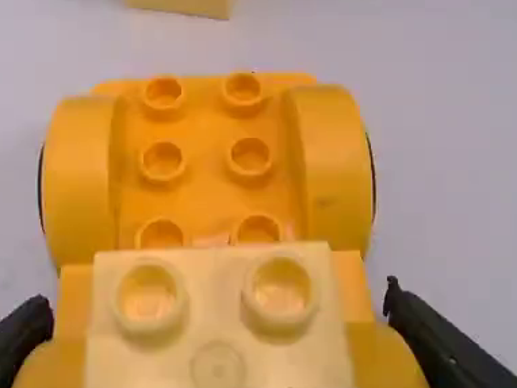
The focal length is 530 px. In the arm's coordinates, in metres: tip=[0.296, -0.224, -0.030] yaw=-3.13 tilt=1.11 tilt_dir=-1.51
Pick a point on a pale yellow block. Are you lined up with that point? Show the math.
Pale yellow block: at (221, 345)
Going straight down, the gripper lands at: (222, 323)
Gap right in the image ~ 0.003 m
Gap up in the image ~ -0.012 m
Image right, in the arm's axes = (cos(yaw), sin(yaw)) = (cos(-3.13), sin(-3.13)) = (-1.000, -0.012)
Image up, in the arm's axes = (-sin(yaw), cos(yaw)) = (0.012, -1.000)
Move = gap right * image right + gap up * image up = 0.003 * (-1.000, -0.012) + (-0.012) * (0.012, -1.000) = (-0.003, 0.012) m
Goal = tip + move = (0.296, -0.224) + (-0.003, 0.012) = (0.293, -0.212) m
Length of the move = sqrt((-0.003)**2 + 0.012**2) = 0.012 m
Lined up (within 0.02 m)? 0.012 < 0.02, so yes
